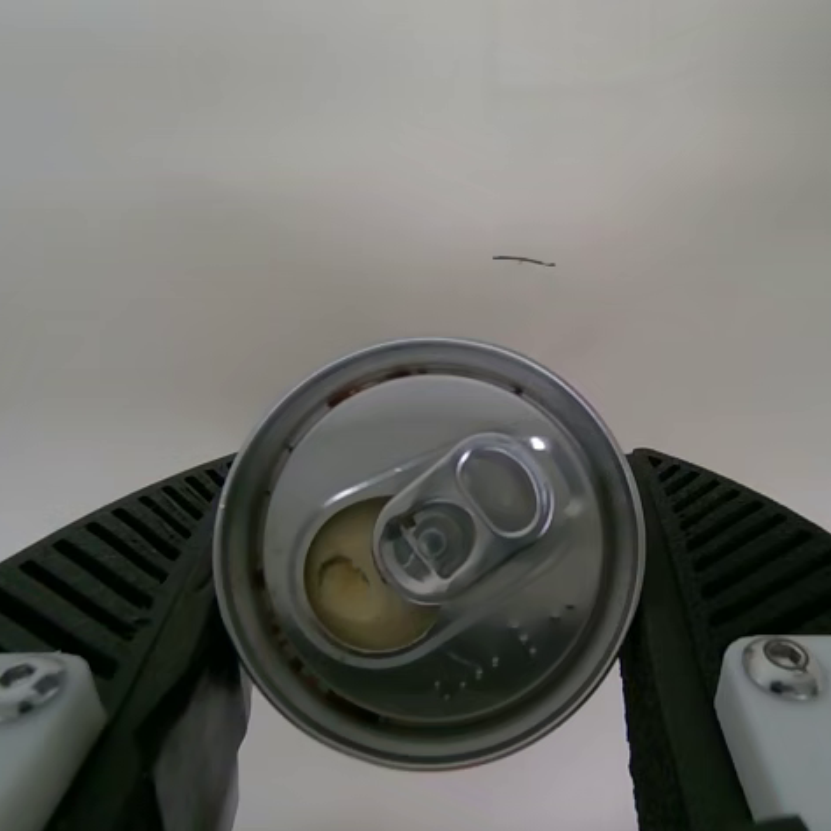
How broad is the can?
A: 3 cm
B: 6 cm
B: 6 cm
what is distance of the can to the camera
A: 16 cm
B: 4 cm
C: 10 cm
D: 6 cm
C: 10 cm
